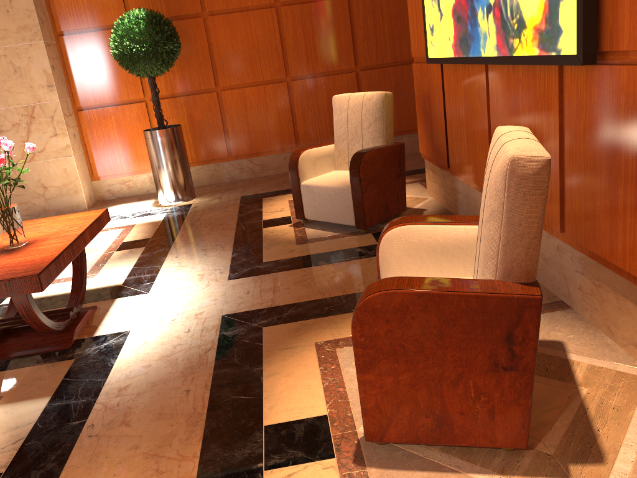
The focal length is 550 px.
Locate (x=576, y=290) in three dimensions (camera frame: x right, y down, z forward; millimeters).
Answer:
(1187, 340, 2531)

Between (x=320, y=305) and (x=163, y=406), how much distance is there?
102 centimetres

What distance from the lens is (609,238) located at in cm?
215

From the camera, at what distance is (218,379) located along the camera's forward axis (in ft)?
7.94

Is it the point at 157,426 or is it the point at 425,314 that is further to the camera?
the point at 157,426

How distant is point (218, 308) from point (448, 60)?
2.07 meters

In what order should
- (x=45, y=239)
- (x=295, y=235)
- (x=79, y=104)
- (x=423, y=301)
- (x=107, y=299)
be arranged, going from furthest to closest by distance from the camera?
(x=79, y=104)
(x=295, y=235)
(x=107, y=299)
(x=45, y=239)
(x=423, y=301)

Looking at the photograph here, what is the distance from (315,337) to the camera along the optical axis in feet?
8.73

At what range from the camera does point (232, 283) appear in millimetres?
3463

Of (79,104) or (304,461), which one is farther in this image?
(79,104)

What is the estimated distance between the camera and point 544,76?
2445 millimetres

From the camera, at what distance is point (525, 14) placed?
2.39m

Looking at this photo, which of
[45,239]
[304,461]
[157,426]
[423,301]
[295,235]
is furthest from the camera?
[295,235]

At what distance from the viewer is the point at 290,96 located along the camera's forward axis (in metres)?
6.34

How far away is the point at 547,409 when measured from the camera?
1.94 m

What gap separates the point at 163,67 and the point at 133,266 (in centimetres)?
239

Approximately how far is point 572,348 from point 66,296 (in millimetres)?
3033

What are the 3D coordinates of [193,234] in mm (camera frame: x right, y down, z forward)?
(-1052, 146, 4626)

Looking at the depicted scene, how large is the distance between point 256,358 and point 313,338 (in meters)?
0.29

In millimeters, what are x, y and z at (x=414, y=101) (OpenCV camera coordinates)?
(1128, -1359, 6470)

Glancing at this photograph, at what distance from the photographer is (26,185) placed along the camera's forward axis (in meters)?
5.98

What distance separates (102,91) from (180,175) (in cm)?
140

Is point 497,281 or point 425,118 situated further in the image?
point 425,118
